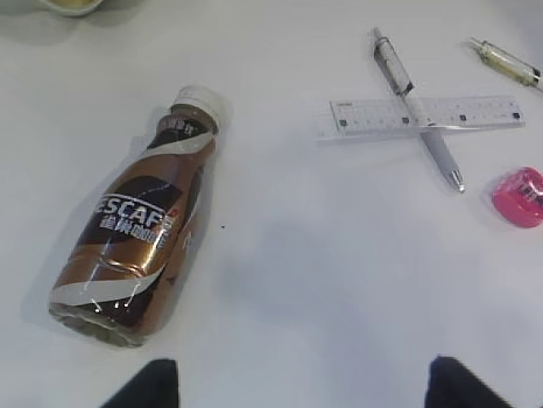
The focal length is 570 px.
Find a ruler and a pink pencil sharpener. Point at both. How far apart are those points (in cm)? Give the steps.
Ruler: at (345, 118), depth ≈ 42.4 cm
Pink pencil sharpener: at (523, 197), depth ≈ 40.4 cm
Offset across the image ≈ 13.7 cm
Depth offset = 42.4 - 40.4 = 2.0 cm
Straight-line distance = √(offset across the image² + depth offset²) = √(13.7² + 2.0²) = 13.8 cm
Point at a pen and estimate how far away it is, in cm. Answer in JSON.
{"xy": [493, 56], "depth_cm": 45.9}
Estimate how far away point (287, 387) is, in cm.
34.7
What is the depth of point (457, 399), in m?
0.099
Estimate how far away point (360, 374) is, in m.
0.357
